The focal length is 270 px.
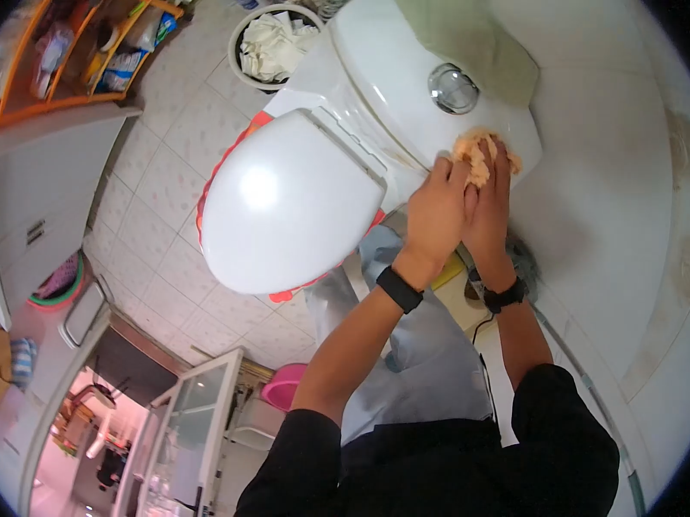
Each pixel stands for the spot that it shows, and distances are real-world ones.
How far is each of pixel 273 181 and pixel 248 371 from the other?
1402 millimetres

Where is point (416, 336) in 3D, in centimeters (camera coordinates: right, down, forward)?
(17.5, 18.9, 60.8)

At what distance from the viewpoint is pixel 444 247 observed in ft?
0.95

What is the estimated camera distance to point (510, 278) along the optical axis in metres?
0.31

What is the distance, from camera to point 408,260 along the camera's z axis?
301mm

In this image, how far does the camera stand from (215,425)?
3.150 ft

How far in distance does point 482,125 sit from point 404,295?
0.790ft

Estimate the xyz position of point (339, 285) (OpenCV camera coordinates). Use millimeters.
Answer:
(-19, 90, 878)

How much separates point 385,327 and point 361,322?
0.095 feet

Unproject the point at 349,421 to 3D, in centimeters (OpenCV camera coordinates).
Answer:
(1.3, 32.5, 46.0)

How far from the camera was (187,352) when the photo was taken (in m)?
1.49

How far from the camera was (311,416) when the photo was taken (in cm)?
26.0

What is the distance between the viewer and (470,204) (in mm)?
303

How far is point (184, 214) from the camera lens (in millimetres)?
982

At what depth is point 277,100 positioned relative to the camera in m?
0.47

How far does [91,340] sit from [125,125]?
1797 mm

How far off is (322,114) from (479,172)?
14.03 inches

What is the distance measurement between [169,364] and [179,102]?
168.5 centimetres
